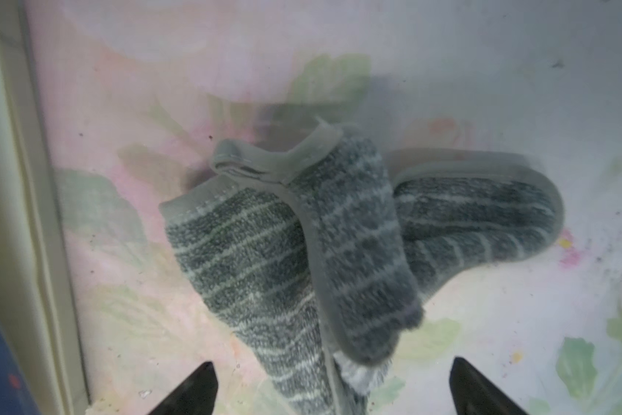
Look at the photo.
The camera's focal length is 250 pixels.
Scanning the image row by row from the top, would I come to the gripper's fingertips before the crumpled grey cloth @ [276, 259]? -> no
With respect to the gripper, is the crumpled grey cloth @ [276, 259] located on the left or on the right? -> left
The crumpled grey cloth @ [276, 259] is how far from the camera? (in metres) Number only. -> 0.114
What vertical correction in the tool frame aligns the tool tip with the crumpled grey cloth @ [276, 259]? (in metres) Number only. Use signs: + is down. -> -0.023
